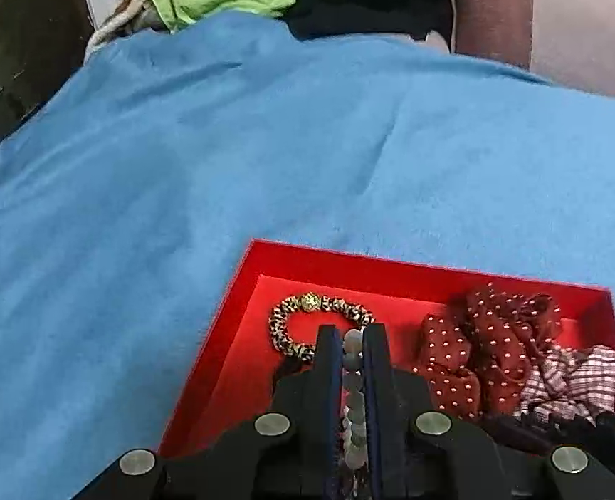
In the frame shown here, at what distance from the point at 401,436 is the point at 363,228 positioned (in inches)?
9.79

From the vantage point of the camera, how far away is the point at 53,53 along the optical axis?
81.5cm

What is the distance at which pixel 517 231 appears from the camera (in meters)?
0.305

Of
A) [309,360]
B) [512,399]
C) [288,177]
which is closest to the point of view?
[512,399]

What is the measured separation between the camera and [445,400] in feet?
0.633

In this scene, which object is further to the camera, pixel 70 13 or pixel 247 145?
pixel 70 13

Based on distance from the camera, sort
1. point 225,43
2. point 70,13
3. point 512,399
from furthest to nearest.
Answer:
point 70,13, point 225,43, point 512,399

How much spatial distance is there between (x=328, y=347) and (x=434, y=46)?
1.831 feet

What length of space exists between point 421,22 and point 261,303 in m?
0.482

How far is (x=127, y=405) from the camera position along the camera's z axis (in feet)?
0.779

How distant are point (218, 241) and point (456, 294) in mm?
172

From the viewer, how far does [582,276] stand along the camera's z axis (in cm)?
27.0

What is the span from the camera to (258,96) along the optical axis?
1.479 ft

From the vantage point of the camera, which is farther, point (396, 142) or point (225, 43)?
point (225, 43)

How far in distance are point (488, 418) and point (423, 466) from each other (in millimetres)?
122

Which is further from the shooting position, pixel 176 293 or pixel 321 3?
pixel 321 3

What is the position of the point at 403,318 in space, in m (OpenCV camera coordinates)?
(0.058, 0.043, 0.262)

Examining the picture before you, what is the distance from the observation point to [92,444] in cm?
22.0

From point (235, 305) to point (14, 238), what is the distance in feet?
0.808

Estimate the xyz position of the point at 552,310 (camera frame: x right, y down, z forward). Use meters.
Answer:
(0.123, 0.033, 0.195)

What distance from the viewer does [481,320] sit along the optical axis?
0.206 m

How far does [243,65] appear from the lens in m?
0.490

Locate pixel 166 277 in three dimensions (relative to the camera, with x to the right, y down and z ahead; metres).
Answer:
(-0.101, 0.020, 0.301)
